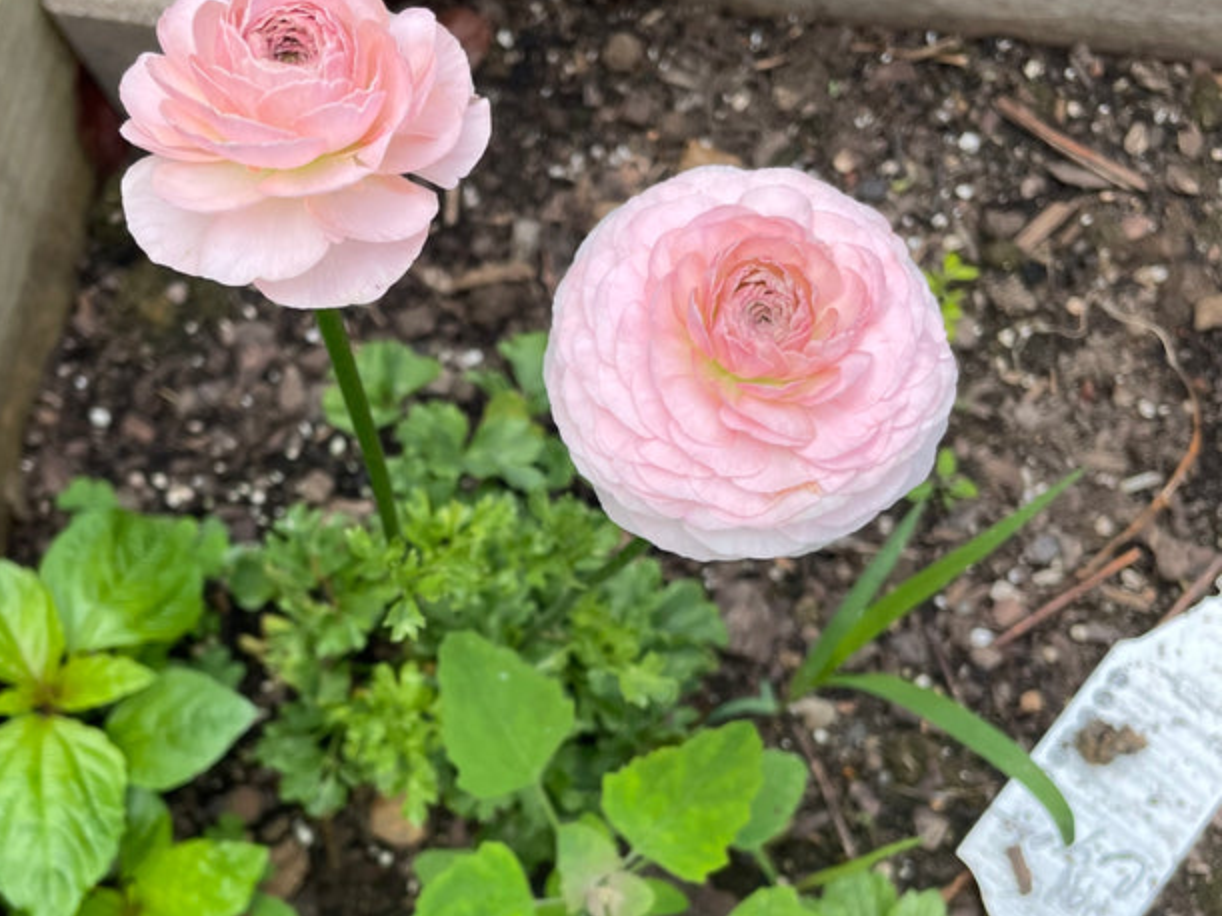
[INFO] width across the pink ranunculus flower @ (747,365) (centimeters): 9
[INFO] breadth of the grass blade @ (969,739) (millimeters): 9
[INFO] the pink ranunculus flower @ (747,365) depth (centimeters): 45
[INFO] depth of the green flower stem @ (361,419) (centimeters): 51
